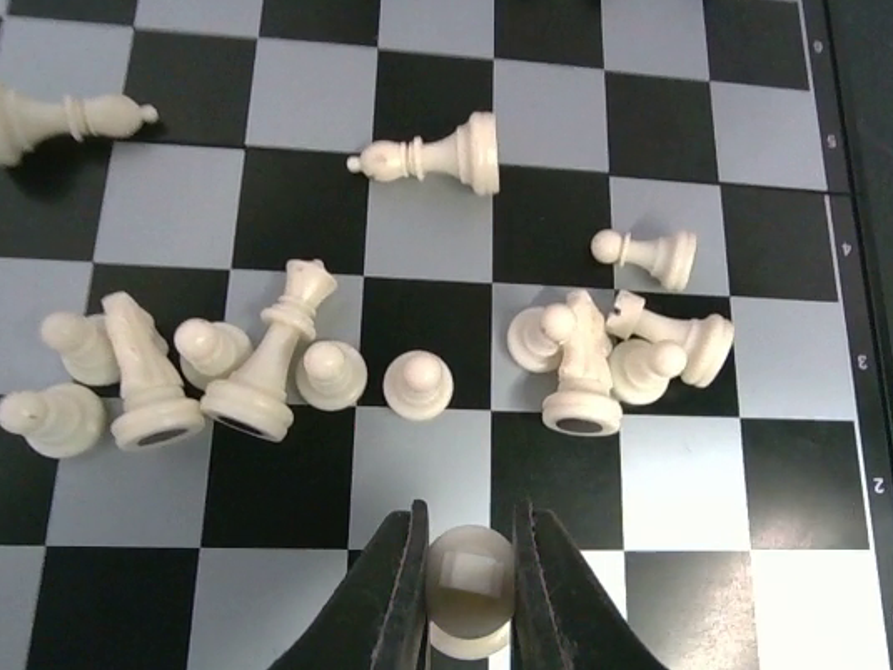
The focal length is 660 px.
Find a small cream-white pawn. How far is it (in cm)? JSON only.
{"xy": [212, 348], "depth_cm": 13.0}
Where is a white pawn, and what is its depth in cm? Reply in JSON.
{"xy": [60, 420], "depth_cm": 13.2}
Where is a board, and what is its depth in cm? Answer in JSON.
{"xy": [117, 582], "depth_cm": 13.6}
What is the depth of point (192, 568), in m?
0.138
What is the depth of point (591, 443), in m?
0.156
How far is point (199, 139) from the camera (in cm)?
16.2
